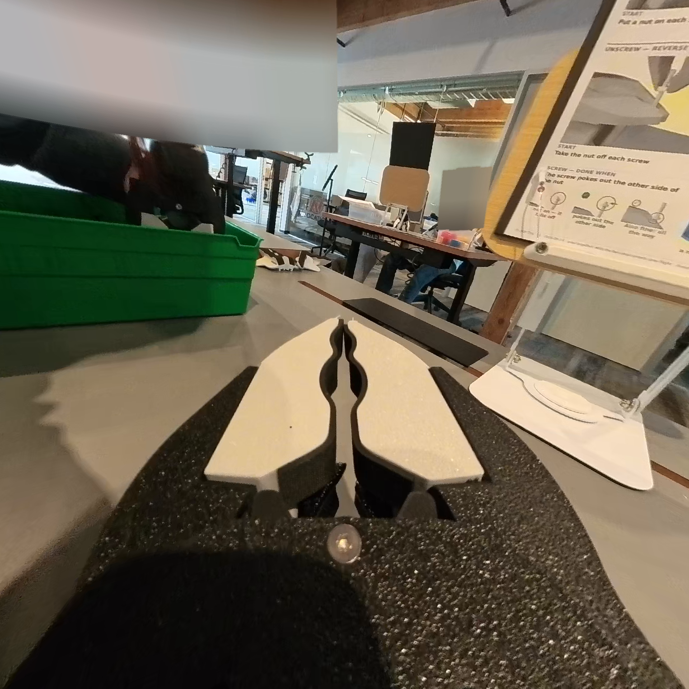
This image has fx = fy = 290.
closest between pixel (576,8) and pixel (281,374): pixel (281,374)
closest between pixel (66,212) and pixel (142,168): pixel (142,168)
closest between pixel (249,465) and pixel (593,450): pixel (249,465)
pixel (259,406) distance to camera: 80 millimeters
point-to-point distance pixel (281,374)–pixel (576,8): 4524 millimeters
